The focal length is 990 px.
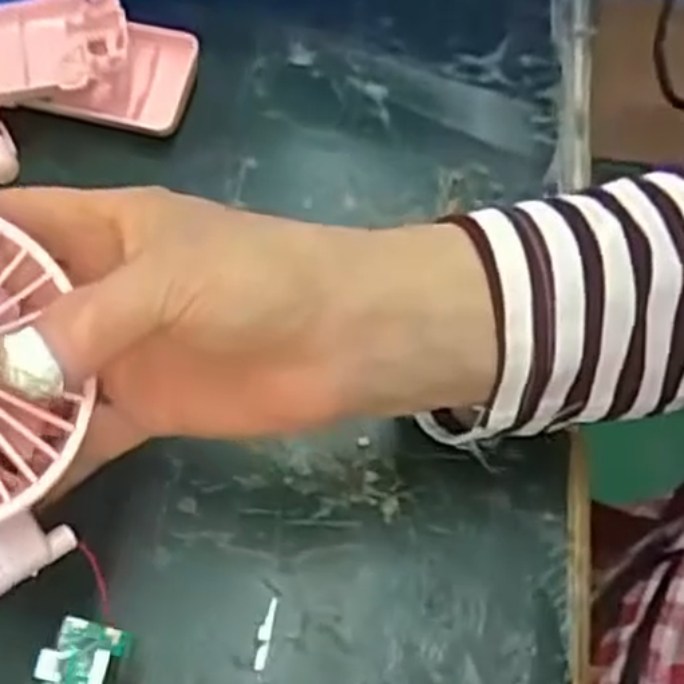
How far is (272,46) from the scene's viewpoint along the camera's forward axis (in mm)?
451

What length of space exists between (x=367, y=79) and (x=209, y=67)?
6.8 centimetres

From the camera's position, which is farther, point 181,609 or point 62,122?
point 62,122

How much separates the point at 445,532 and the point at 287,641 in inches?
2.65

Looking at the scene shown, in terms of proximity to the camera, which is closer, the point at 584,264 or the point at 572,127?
the point at 584,264

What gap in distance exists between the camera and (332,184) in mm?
416

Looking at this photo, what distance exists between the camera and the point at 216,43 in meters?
0.449

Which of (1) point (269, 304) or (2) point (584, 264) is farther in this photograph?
(2) point (584, 264)

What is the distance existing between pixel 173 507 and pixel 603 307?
0.506ft

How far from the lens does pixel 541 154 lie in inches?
16.83

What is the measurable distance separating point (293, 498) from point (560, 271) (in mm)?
117

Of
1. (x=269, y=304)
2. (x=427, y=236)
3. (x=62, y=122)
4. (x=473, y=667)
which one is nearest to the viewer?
(x=269, y=304)

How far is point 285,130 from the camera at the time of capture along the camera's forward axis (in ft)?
1.410

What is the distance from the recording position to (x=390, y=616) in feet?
1.075

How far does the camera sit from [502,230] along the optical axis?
0.301 metres

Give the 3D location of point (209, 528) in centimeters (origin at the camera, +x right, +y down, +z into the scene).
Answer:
(-4.6, 6.5, 33.7)

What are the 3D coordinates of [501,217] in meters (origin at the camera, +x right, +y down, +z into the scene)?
(0.045, -0.035, 0.302)

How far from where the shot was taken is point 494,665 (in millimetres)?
321

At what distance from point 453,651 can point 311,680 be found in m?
0.048

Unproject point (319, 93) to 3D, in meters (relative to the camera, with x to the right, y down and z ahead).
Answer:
(-0.011, -0.105, 0.440)

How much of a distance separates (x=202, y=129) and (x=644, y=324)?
0.207 m

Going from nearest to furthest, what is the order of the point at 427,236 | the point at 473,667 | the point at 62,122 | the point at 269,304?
the point at 269,304 < the point at 427,236 < the point at 473,667 < the point at 62,122

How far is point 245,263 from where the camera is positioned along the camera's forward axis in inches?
10.18
